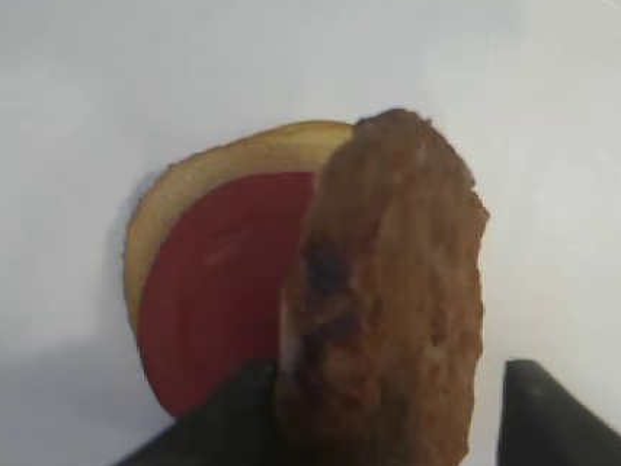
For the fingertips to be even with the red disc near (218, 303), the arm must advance 6.3 cm.
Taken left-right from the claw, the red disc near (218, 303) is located 4.5 cm to the left.
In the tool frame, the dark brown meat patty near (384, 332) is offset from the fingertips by 0.1 cm to the left, 2.0 cm up and 0.9 cm back.
